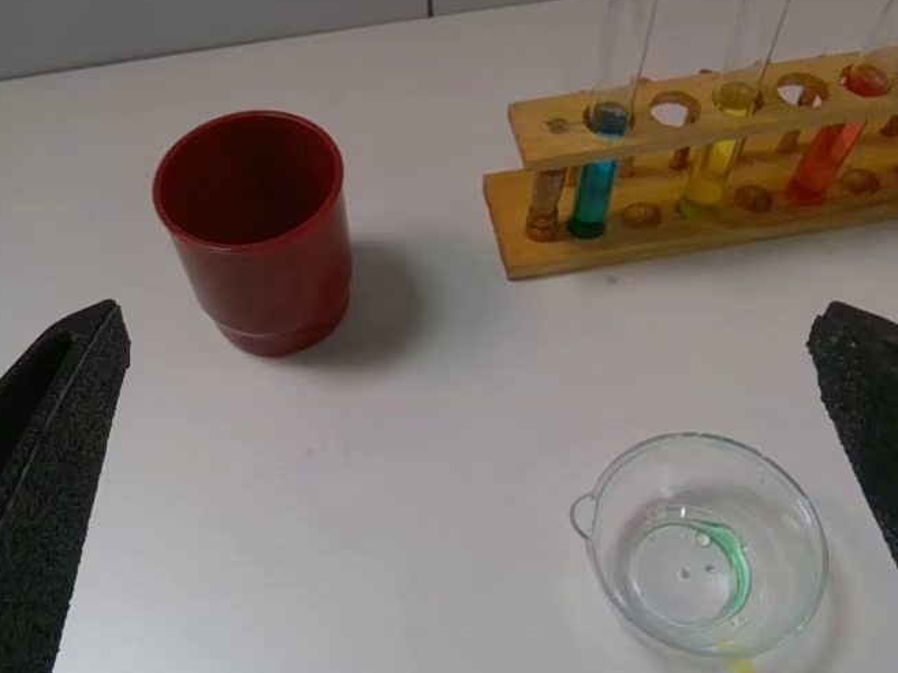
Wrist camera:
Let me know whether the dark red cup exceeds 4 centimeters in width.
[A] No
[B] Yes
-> B
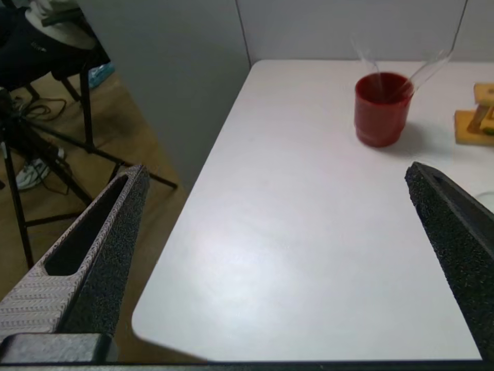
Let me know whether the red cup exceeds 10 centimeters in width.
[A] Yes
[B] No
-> B
